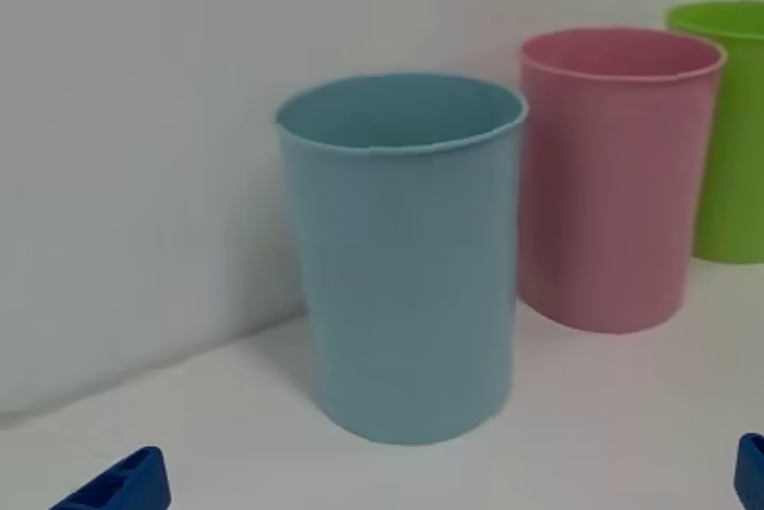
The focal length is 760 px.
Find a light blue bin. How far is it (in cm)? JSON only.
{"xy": [401, 258], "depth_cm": 45.9}
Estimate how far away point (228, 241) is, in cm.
61.5
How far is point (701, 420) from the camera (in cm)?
54.9
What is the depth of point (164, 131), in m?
0.549
